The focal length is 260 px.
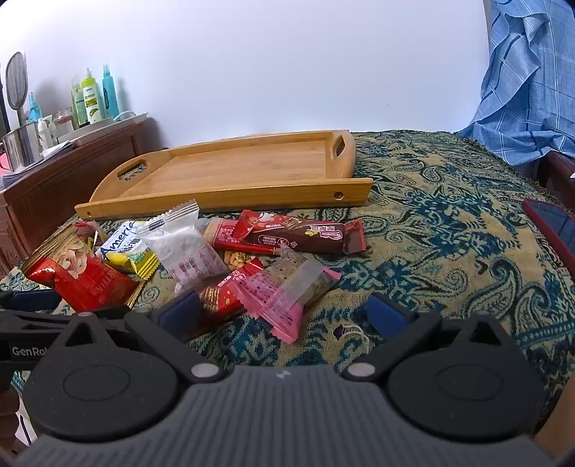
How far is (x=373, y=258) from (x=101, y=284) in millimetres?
197

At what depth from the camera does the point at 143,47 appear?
0.574 metres

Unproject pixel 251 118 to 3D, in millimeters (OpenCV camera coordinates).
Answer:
(-87, -296, 673)

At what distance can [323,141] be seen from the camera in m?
0.435

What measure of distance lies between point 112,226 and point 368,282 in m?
0.286

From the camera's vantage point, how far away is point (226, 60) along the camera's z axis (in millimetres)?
593

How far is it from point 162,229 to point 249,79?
0.599 metres

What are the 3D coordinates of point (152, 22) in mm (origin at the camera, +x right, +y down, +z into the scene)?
(-381, -597, 530)

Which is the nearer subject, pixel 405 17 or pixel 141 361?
pixel 141 361

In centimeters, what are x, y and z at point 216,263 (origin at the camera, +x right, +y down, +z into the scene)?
(-4.6, 2.3, 17.7)

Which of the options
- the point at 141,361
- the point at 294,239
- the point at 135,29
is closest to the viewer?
the point at 141,361

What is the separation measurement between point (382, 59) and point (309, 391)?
72.2cm

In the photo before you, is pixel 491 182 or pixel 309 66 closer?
pixel 491 182

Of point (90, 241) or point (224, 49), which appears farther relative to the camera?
point (224, 49)

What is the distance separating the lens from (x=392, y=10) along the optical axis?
46.6cm

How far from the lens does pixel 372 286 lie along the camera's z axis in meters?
0.163

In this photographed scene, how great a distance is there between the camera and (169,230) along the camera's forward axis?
0.162m

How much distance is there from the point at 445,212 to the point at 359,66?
52.6cm

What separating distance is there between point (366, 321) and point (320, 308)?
0.029 metres

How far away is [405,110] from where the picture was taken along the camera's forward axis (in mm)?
606

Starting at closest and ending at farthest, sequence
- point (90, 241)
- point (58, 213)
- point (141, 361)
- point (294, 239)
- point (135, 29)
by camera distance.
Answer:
point (141, 361), point (294, 239), point (90, 241), point (58, 213), point (135, 29)

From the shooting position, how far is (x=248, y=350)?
0.441 feet

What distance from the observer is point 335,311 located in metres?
0.151
